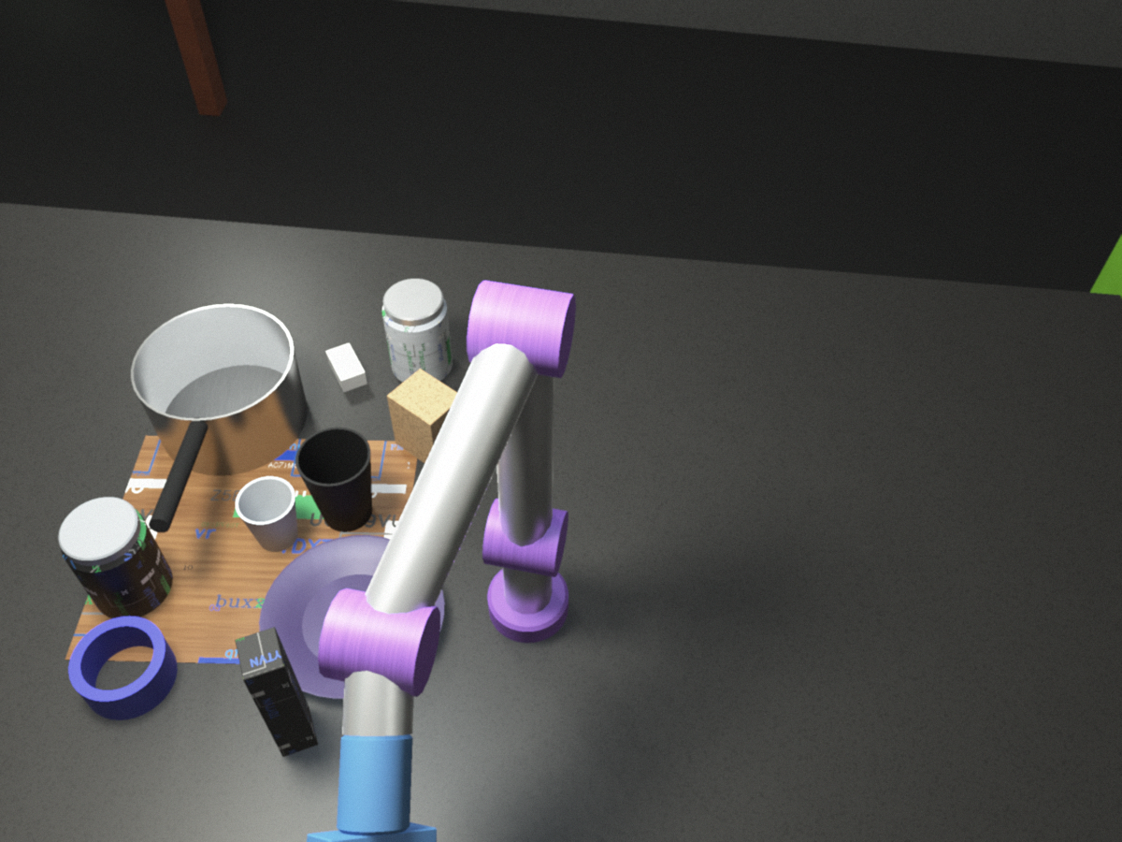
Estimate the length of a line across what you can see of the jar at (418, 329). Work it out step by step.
Physical span ≈ 8.1 cm
Endpoints: (386, 333), (447, 327)
Span in the image = √((447 - 386)² + (333 - 327)²) = 61 px
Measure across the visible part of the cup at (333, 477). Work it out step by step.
Physical span ≈ 12.5 cm
Endpoints: (332, 427), (335, 529)
Span in the image = √((335 - 332)² + (529 - 427)²) = 102 px
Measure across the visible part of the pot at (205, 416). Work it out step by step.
Physical span ≈ 18.9 cm
Endpoints: (151, 423), (305, 404)
Span in the image = √((305 - 151)² + (423 - 404)²) = 155 px
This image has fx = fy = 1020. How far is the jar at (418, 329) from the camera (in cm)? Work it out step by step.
Distance from the camera = focal length · physical span / span in the image = 1020 · 8.1 / 61 = 135.4 cm
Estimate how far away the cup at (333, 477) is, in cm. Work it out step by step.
Distance from the camera = focal length · physical span / span in the image = 1020 · 12.5 / 102 = 125.0 cm
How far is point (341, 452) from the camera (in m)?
1.250
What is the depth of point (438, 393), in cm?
128.3
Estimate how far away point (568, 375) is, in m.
1.436
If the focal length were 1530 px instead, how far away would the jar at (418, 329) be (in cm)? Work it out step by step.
Distance from the camera = focal length · physical span / span in the image = 1530 · 8.1 / 61 = 203.2 cm
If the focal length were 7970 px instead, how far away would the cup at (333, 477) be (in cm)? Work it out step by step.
Distance from the camera = focal length · physical span / span in the image = 7970 · 12.5 / 102 = 976.7 cm
